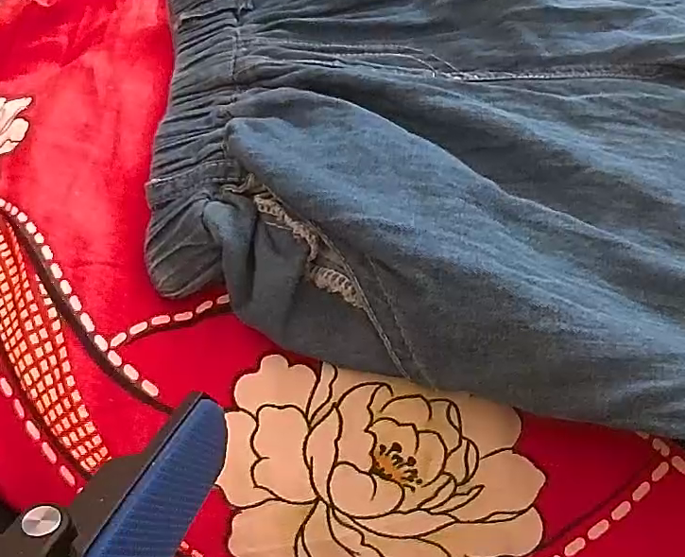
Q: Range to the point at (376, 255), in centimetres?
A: About 16 cm
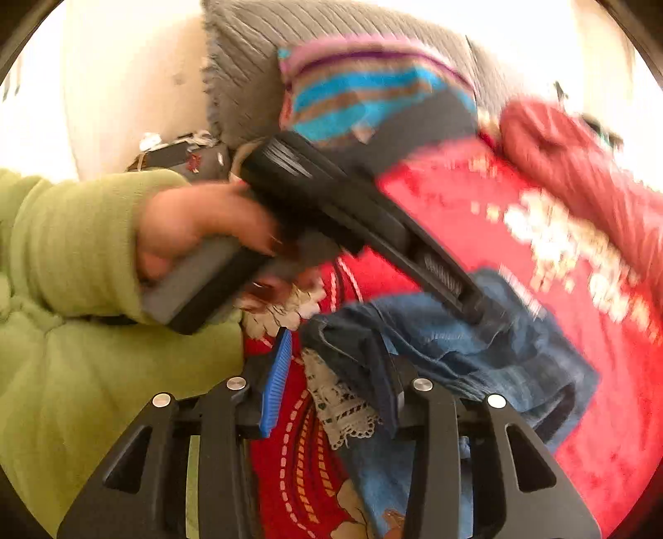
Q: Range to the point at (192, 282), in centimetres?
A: About 12 cm
